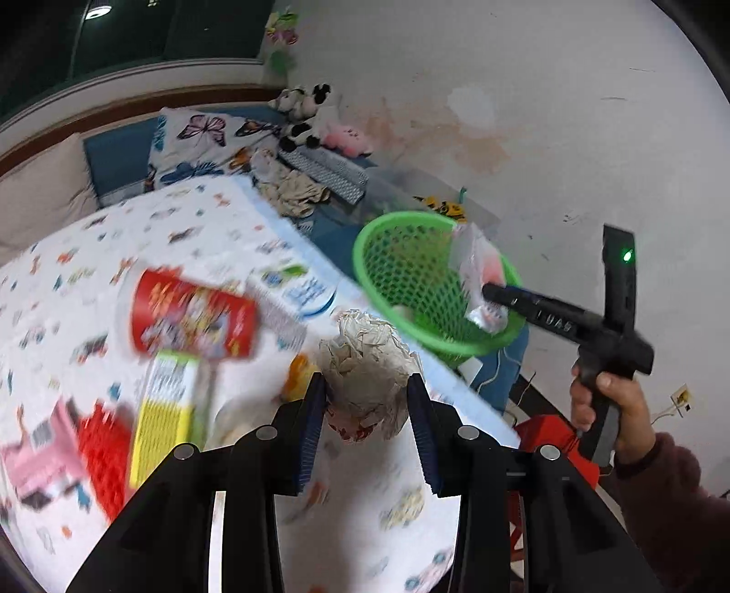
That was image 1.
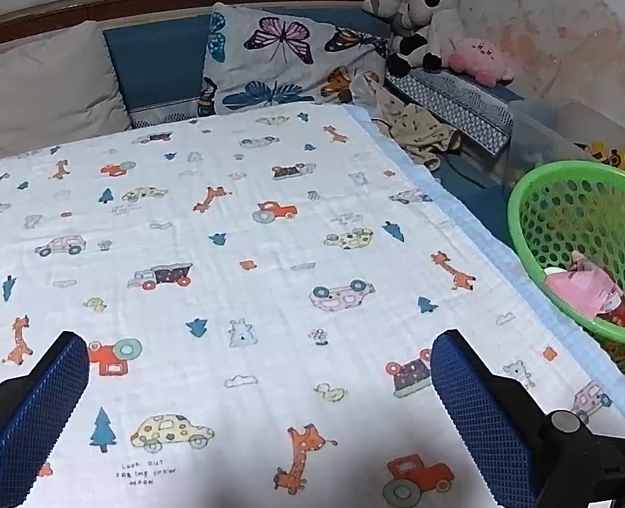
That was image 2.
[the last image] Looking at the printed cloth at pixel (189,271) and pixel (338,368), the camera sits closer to pixel (338,368).
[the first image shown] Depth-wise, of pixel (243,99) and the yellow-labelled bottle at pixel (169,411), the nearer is the yellow-labelled bottle at pixel (169,411).
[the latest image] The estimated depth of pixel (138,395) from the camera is 0.259 m.
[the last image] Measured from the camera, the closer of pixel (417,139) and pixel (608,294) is pixel (608,294).
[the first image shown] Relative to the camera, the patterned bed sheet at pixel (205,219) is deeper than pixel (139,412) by 0.240 m.
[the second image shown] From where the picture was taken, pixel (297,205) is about 0.438 m away.
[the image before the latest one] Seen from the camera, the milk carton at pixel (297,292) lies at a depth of 0.258 m.
